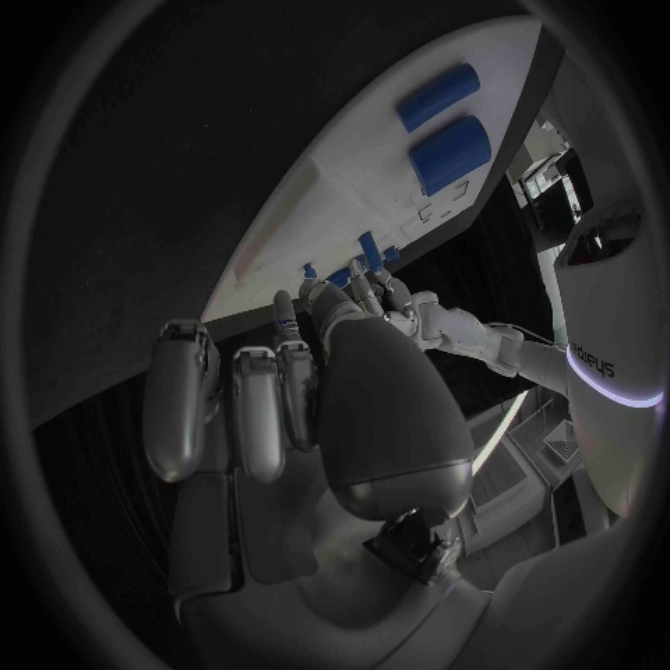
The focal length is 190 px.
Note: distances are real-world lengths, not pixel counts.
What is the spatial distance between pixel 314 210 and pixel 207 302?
5.71 inches

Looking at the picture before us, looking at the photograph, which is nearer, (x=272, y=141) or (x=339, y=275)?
(x=272, y=141)

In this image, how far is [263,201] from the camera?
0.105 metres

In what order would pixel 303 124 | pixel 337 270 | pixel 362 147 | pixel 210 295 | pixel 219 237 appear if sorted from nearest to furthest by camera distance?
pixel 303 124, pixel 362 147, pixel 219 237, pixel 210 295, pixel 337 270

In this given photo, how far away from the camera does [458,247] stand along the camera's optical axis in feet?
3.805

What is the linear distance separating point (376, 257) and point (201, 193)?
0.558 ft

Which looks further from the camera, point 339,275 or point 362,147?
point 339,275

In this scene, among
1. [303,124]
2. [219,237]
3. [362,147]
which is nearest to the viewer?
[303,124]

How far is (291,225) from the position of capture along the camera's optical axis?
0.113m

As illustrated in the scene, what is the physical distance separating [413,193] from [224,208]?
186mm

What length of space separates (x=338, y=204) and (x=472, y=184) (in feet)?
0.832

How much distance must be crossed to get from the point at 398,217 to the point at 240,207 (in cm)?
20.2

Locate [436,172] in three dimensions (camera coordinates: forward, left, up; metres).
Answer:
(0.102, -0.075, 0.092)

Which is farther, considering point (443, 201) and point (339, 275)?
point (339, 275)

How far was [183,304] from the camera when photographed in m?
0.154

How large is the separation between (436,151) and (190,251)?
0.593ft

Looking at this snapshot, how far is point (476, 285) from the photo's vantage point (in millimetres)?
1125

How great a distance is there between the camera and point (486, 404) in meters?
1.209

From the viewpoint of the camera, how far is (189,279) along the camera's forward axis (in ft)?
0.424

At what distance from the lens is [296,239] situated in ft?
0.445

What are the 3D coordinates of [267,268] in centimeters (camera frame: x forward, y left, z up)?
(15.3, 5.4, 4.5)

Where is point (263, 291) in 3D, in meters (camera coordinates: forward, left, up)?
(0.235, 0.087, 0.045)

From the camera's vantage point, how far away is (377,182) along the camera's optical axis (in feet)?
0.438
